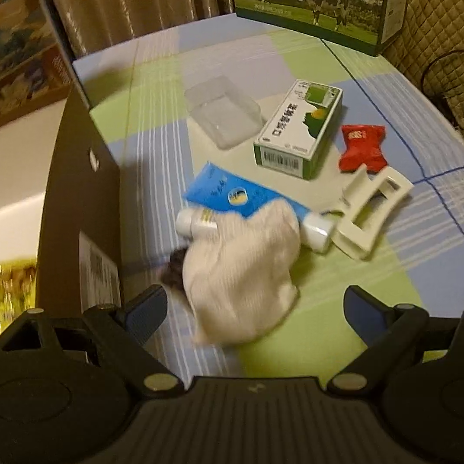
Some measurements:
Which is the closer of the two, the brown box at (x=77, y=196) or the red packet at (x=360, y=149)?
the brown box
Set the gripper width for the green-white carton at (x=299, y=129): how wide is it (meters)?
approximately 0.057 meters
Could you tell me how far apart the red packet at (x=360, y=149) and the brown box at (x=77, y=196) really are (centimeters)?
approximately 24.5 centimeters
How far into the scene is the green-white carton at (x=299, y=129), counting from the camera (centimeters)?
approximately 29.5 centimeters
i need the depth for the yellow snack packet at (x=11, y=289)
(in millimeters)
approximately 234 millimeters
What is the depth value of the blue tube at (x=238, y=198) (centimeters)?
approximately 28.6 centimeters
